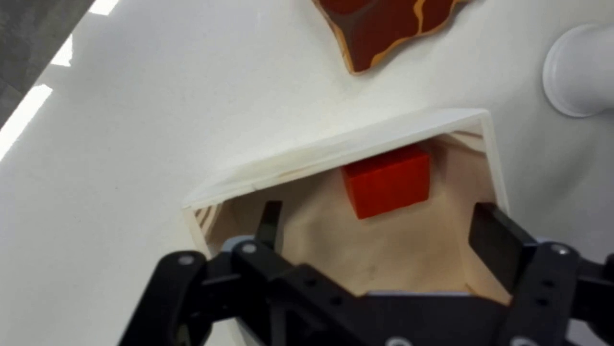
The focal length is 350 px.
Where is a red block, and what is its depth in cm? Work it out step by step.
Position in the image: (390, 184)
Edges: (348, 194), (430, 169)
Size in the image = sqrt((430 - 348)**2 + (194 - 169)**2) = 86 px
True size ~ 4.2 cm
Depth = focal length * true size / size in the image = 350 * 4.2 / 86 = 17.1 cm
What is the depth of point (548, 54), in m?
0.196
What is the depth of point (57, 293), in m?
0.216
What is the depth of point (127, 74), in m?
0.193
